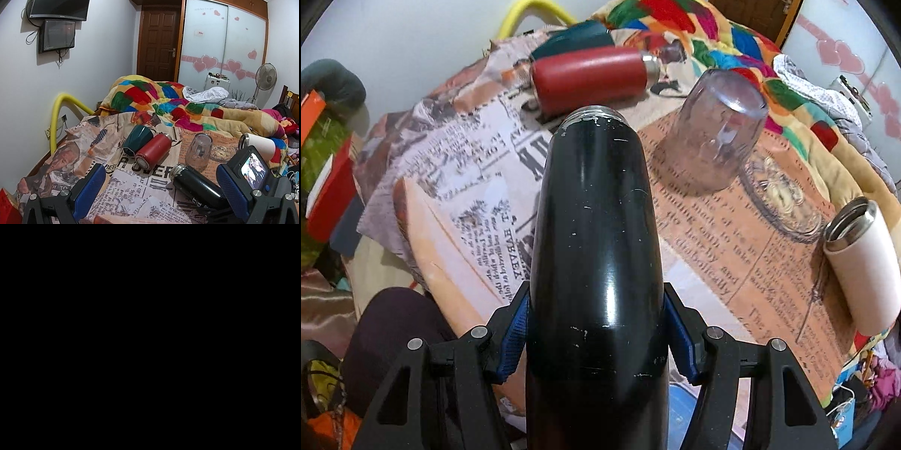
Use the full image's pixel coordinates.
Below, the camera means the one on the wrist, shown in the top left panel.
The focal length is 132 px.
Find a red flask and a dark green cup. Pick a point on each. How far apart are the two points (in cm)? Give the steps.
Red flask: pixel (153, 152), depth ≈ 34.1 cm
Dark green cup: pixel (138, 139), depth ≈ 37.1 cm
Difference across the image ≈ 5.4 cm
Depth difference = 37.1 - 34.1 = 3.0 cm
Distance = √(difference across the image² + depth difference²) = √(5.4² + 3.0²) = 6.2 cm
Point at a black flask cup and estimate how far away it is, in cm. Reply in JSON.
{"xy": [195, 187], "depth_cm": 24.2}
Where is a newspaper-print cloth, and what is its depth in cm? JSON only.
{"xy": [130, 188], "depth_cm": 29.6}
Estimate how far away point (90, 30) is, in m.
1.091
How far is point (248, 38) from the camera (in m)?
1.448
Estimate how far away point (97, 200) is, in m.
0.259
